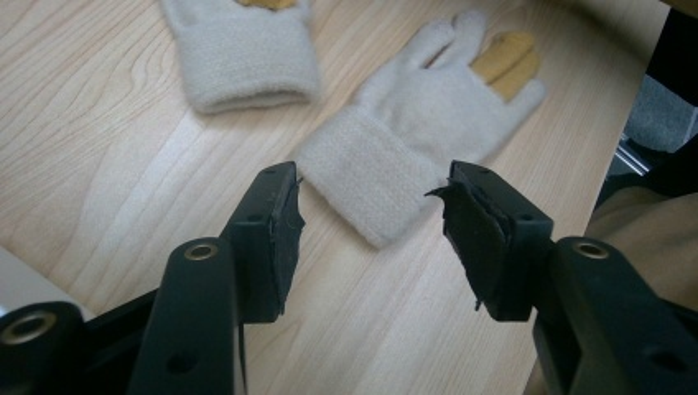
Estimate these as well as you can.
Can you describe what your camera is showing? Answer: Two pale knitted gloves with some mustard-coloured fingers lie on a light wood-grain surface, with the black jaws of a gripper open in the foreground.
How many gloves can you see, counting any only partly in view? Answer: I can see two gloves.
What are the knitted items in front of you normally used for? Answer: They are normally worn on the hands to keep them warm or protected.
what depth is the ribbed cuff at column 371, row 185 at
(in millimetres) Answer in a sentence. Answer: It's roughly 194 millimetres from the lens.
